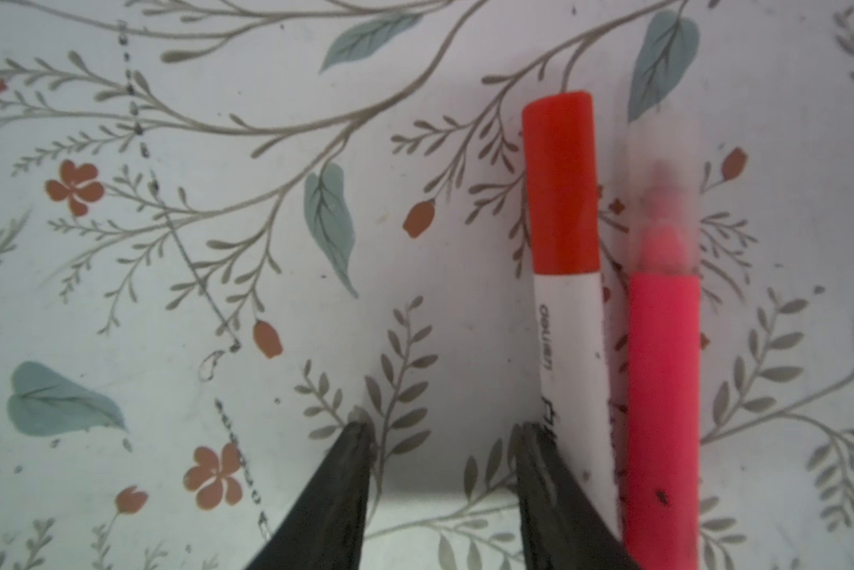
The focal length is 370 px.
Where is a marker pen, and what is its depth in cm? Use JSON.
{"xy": [578, 282], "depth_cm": 8.3}
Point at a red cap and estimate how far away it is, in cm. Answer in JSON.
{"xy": [559, 218], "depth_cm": 8.3}
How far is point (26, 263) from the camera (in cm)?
9.9
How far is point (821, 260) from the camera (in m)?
0.098
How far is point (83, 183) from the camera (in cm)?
9.9
